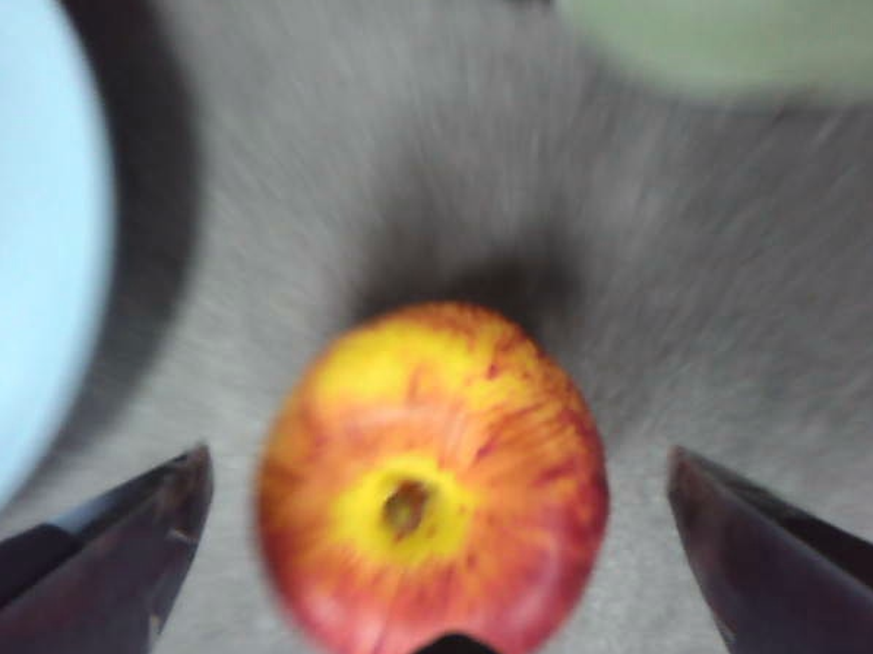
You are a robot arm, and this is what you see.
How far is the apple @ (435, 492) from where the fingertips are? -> 16 millimeters
